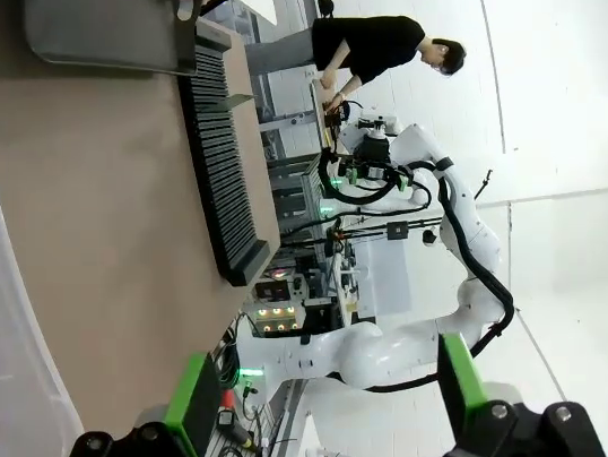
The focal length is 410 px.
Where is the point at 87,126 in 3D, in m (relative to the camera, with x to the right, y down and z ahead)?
(-0.250, -0.118, 0.418)

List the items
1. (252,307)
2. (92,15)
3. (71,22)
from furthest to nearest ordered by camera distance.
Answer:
(252,307)
(92,15)
(71,22)

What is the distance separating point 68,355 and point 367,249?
2.270 metres

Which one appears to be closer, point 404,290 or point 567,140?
point 404,290

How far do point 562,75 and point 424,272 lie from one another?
2700 mm

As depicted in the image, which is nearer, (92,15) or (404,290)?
(92,15)

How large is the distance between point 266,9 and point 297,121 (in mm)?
1279

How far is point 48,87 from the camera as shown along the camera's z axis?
0.351 m

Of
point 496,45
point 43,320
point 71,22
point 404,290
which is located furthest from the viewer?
point 496,45

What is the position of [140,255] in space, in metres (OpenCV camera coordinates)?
(-0.213, 0.034, 0.504)

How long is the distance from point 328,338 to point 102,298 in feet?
2.257

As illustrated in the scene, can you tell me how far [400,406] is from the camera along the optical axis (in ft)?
11.206

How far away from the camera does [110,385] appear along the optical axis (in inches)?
15.79

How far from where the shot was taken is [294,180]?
2812 millimetres

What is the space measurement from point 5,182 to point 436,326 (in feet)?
2.949

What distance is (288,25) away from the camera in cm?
370.8

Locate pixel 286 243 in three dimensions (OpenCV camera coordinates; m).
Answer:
(-0.115, 0.100, 2.685)

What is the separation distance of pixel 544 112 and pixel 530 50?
66.7 centimetres

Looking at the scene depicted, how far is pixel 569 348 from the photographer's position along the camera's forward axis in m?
3.277

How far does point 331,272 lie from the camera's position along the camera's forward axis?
2736mm

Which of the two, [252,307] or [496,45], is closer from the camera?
[252,307]

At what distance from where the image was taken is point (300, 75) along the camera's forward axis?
3.950m

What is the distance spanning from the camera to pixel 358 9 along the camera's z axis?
11.973ft
